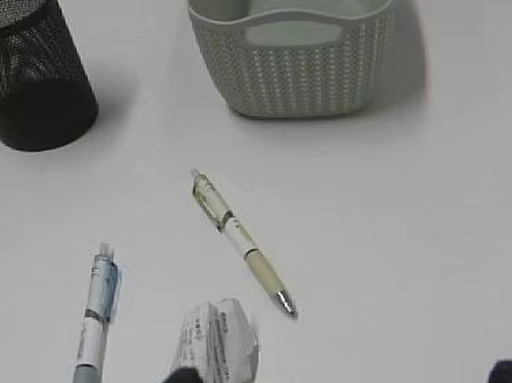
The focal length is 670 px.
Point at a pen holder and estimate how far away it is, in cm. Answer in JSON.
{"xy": [21, 95], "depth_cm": 46.2}
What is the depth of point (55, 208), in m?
0.465
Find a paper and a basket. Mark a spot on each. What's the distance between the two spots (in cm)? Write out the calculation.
Paper: pixel (216, 341), depth ≈ 36.1 cm
Basket: pixel (295, 44), depth ≈ 45.0 cm
Offset in the image plane ≈ 19.3 cm
Depth offset = 45.0 - 36.1 = 8.9 cm
Straight-line distance = √(offset in the image plane² + depth offset²) = √(19.3² + 8.9²) = 21.3 cm
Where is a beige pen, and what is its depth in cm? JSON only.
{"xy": [216, 208], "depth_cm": 45.3}
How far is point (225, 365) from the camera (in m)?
0.366
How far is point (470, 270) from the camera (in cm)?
42.5
